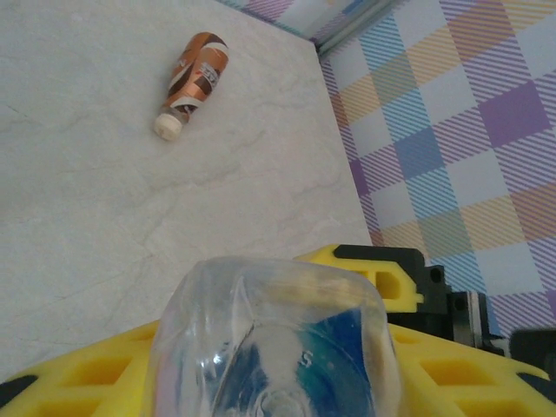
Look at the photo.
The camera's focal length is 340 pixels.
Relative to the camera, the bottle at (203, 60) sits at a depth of 45 centimeters.
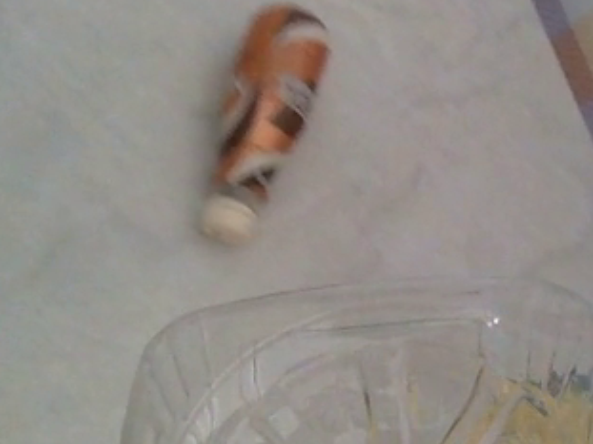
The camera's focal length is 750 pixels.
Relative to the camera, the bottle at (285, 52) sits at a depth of 49 centimeters.
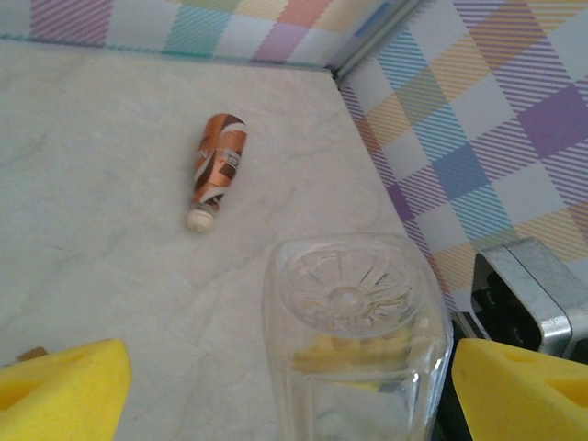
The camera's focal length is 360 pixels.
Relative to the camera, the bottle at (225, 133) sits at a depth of 48 centimeters.
